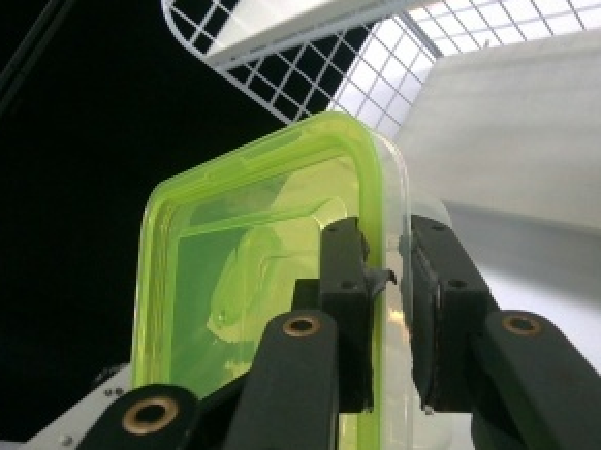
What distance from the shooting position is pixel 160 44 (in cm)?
113.7

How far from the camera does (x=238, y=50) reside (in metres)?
0.292

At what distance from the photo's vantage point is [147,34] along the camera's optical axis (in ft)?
3.671

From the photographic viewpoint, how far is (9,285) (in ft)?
3.704

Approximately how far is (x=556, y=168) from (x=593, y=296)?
0.087m

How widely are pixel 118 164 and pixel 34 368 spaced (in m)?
0.558

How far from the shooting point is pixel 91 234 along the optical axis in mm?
1182

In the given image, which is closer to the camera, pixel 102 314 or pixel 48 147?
pixel 48 147

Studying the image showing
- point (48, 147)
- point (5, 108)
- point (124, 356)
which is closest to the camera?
point (5, 108)

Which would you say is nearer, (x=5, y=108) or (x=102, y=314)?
(x=5, y=108)

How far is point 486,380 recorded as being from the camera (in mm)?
68

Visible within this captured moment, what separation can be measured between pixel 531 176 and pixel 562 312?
94 mm

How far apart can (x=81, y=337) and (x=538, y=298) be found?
1.218 m

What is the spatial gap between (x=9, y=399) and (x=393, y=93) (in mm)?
1218

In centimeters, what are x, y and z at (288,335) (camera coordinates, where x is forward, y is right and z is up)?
(6.9, -0.2, -1.7)

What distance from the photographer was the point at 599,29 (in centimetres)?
29.7

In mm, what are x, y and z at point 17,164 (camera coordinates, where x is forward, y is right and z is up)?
(1070, -630, 137)

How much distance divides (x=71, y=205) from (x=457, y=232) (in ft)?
3.456

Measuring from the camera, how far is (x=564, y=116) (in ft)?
0.947

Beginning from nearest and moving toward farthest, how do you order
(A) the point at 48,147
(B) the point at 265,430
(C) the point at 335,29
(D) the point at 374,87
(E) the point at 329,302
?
(B) the point at 265,430, (E) the point at 329,302, (C) the point at 335,29, (D) the point at 374,87, (A) the point at 48,147

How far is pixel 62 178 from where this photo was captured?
1.123 meters

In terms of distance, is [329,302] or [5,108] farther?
[5,108]

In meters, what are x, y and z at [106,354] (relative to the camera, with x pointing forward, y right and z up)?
(1.252, -0.515, -0.347)
